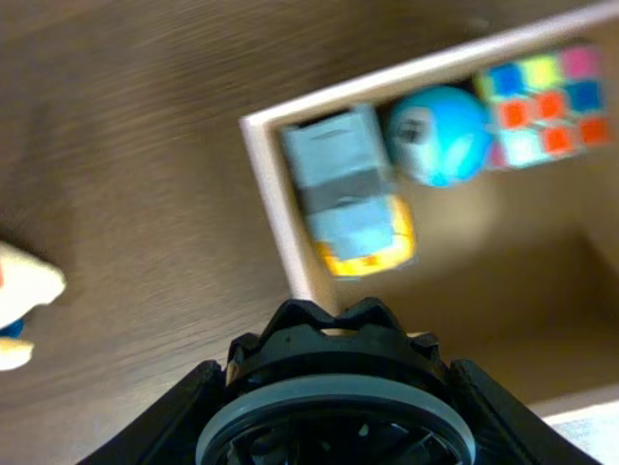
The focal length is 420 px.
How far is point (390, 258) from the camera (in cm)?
25.4
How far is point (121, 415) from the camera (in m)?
0.342
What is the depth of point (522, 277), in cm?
30.0
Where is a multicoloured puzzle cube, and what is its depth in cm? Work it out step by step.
Location: (540, 89)
Edges: (494, 116), (603, 95)
Size in the image = √((603 − 494)² + (116 − 95)²) = 111 px
Real size ≈ 6.0 cm
Depth = focal length × real size / size in the image = 420 × 6.0 / 111 = 22.7 cm
